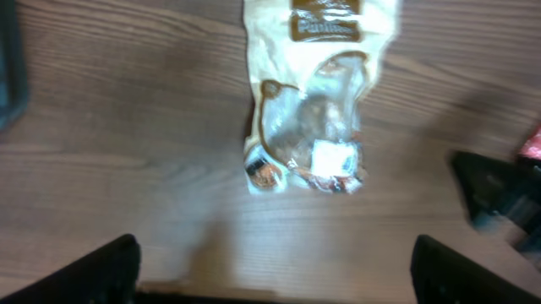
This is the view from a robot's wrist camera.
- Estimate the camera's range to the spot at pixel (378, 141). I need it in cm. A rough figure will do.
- Estimated at 33 centimeters.
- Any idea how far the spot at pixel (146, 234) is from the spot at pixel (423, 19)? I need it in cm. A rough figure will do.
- Straight line: 41 centimeters.
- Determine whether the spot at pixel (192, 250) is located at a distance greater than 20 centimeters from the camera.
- Yes.
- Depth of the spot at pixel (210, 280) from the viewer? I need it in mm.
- 389 millimeters, roughly.
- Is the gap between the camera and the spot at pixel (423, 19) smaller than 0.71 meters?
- Yes.
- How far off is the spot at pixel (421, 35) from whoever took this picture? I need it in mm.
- Depth: 290 millimeters.
